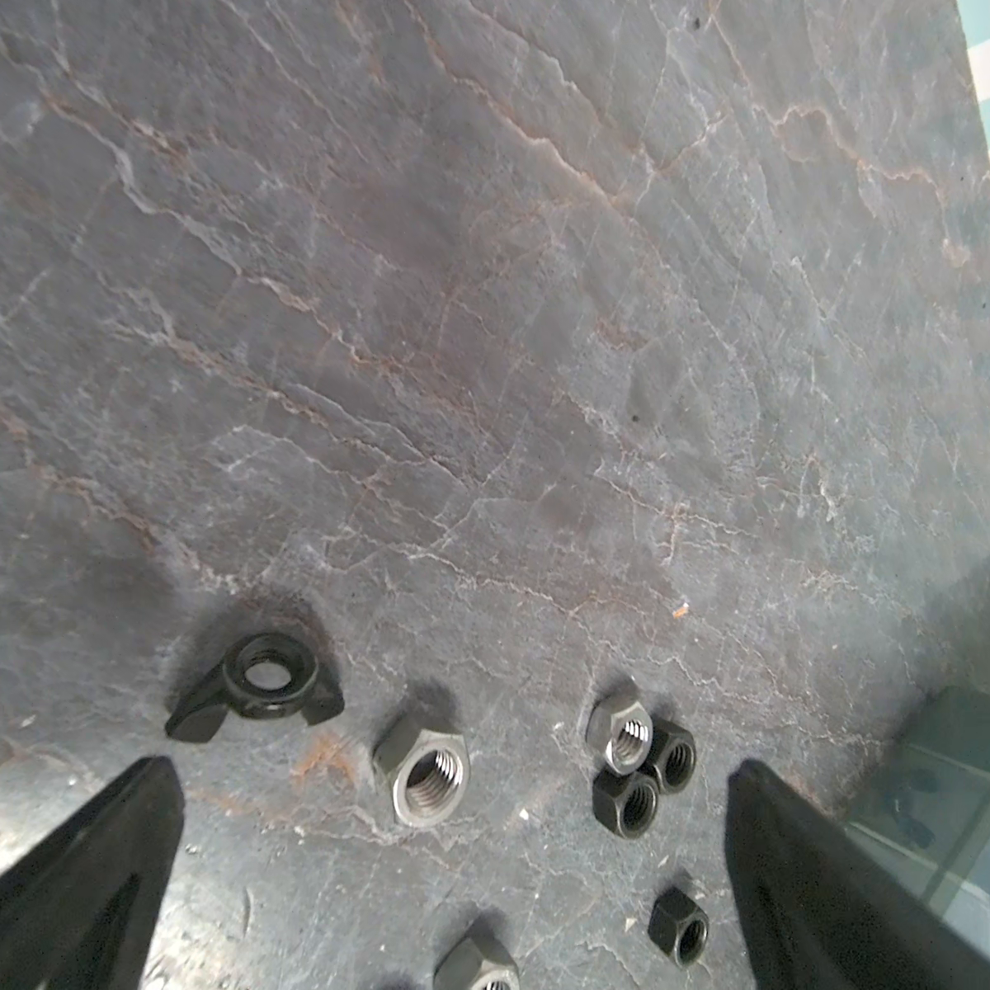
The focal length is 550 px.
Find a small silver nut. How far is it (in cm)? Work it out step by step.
Location: (421, 754)
Endpoints: (386, 784), (466, 750)
Apparent size = √((466 − 386)² + (784 − 750)²) = 87 px
Actual size ≈ 2.3 cm
Distance from the camera = focal length × actual size ÷ apparent size = 550 × 2.3 ÷ 87 = 14.5 cm
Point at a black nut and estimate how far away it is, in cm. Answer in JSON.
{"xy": [625, 799], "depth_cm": 18.6}
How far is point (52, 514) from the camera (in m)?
0.112
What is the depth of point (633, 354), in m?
0.189
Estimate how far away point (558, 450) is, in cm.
17.5
